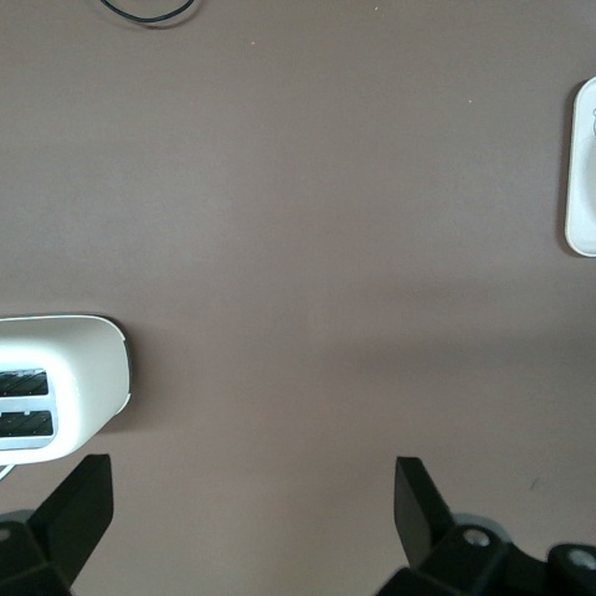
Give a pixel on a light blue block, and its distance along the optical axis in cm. I can't see the light blue block here.
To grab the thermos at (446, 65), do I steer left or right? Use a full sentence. The camera can't see the thermos from here.
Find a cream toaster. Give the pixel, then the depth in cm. (6, 391), 49.5 centimeters
